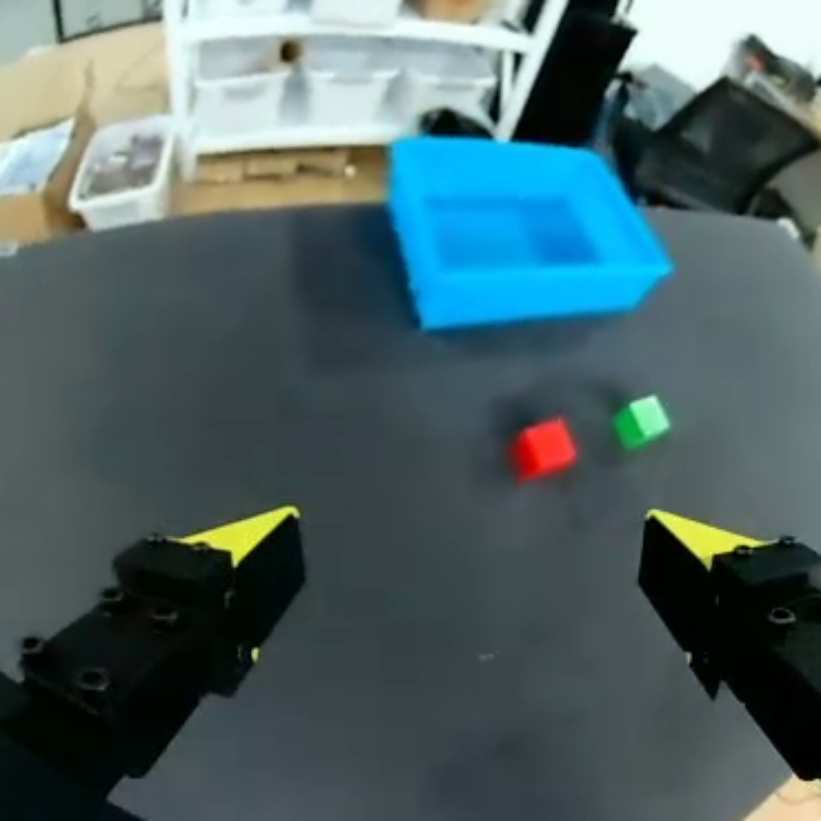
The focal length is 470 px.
Operator: Guess how far the red cube is from the lens. Measure in cm.
Robot: 31.4
Operator: Before I do anything, I need to know how wide the red cube is. Measure in cm.
Robot: 4.7
